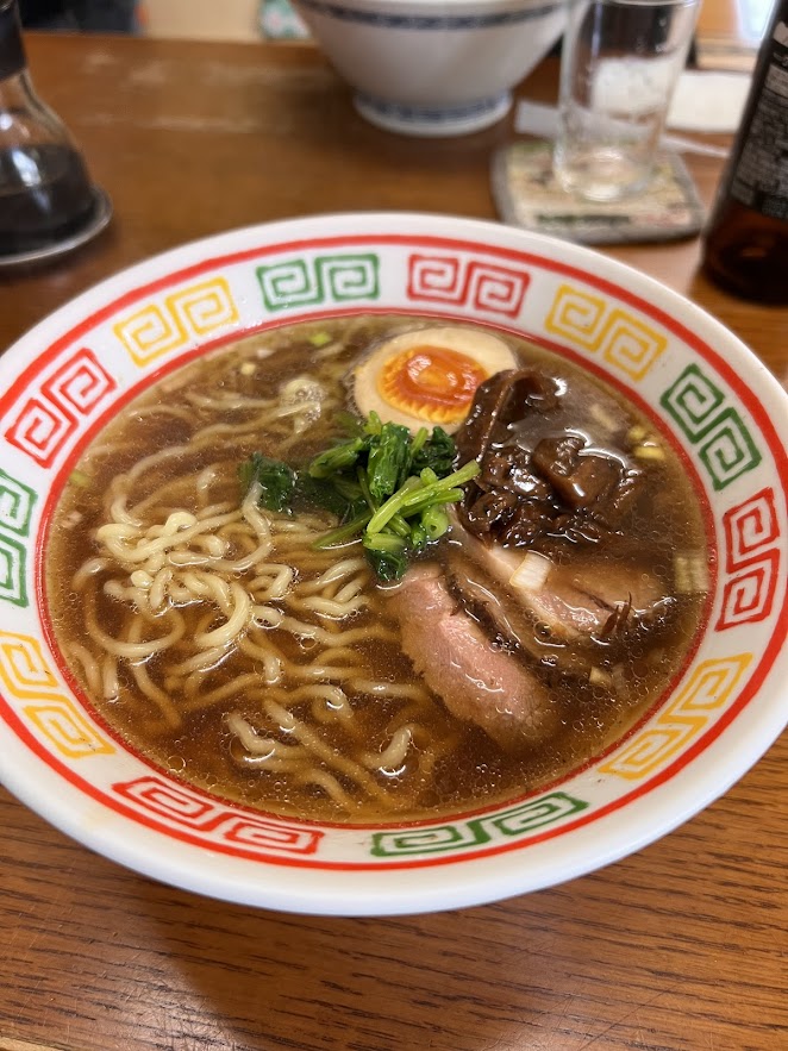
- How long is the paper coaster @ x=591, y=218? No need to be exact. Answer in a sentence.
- The longest side of the paper coaster @ x=591, y=218 is approximately 9 cm.
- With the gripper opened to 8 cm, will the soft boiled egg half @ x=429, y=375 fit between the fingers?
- Yes
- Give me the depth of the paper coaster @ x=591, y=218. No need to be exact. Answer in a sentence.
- The distance between the lens and the paper coaster @ x=591, y=218 is 44 cm.
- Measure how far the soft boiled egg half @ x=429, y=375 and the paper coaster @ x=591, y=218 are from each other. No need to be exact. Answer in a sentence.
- The estimated distance from the paper coaster @ x=591, y=218 to the soft boiled egg half @ x=429, y=375 is 13 cm.
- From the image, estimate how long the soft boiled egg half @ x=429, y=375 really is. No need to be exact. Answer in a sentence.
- The true length of the soft boiled egg half @ x=429, y=375, not its pixel size, is 5 cm.
